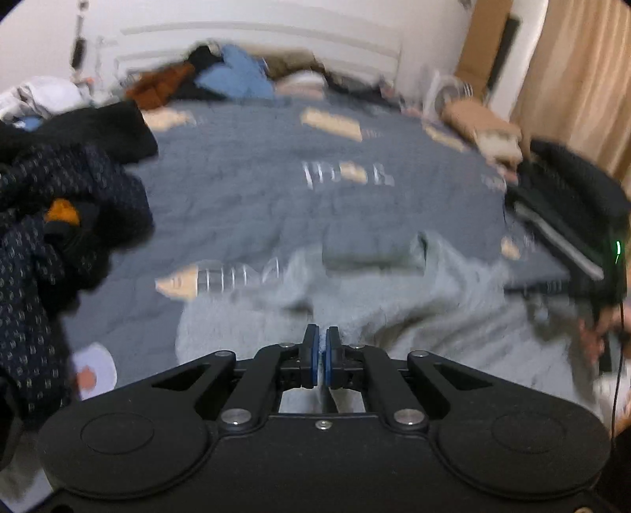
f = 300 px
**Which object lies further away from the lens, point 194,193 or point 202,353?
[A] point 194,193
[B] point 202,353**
[A]

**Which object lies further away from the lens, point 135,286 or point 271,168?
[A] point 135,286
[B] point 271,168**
[B]

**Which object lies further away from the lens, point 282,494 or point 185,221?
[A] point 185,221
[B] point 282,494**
[A]

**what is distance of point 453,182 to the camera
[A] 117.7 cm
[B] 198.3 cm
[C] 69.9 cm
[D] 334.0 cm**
[C]

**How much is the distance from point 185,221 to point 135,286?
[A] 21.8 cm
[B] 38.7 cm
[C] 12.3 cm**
[C]

